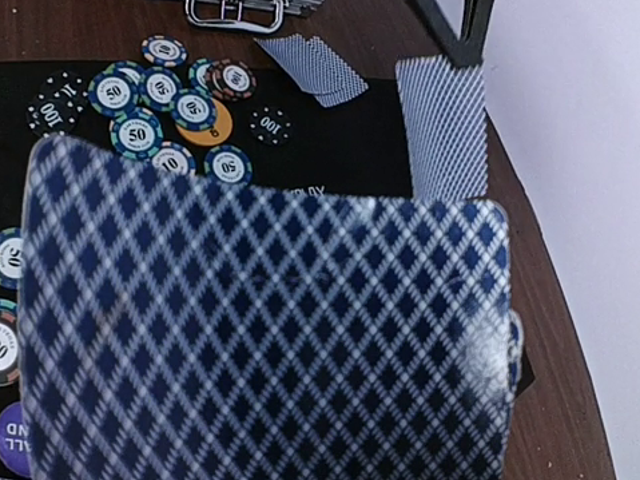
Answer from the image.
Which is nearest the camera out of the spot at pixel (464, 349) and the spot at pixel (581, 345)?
the spot at pixel (464, 349)
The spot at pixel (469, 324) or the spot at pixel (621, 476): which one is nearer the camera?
The spot at pixel (469, 324) is closer.
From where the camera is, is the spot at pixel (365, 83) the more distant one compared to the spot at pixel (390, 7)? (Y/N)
N
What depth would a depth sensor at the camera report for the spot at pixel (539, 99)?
It's roughly 54.8 centimetres from the lens.
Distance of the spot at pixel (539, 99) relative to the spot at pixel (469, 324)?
Approximately 60.1 centimetres.
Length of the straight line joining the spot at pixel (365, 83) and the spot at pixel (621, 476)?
Approximately 65.3 centimetres.
